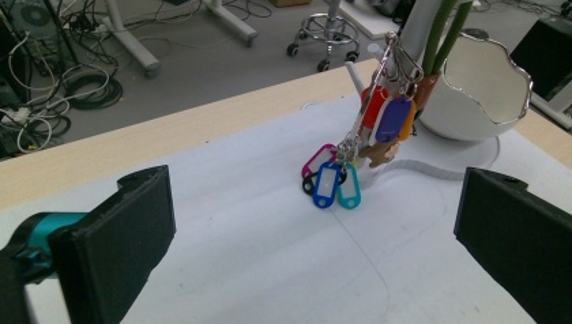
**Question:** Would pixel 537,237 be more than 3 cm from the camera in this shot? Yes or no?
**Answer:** yes

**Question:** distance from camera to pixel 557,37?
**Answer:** approximately 149.5 cm

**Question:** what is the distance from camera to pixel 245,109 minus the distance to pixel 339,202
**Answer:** approximately 10.0 cm

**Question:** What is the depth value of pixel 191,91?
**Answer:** approximately 134.6 cm

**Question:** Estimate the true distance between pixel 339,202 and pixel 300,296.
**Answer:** approximately 10.1 cm

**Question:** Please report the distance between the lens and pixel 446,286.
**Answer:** approximately 26.2 cm

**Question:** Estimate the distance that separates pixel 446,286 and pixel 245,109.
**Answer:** approximately 30.2 cm

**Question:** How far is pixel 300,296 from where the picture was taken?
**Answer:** approximately 24.1 cm

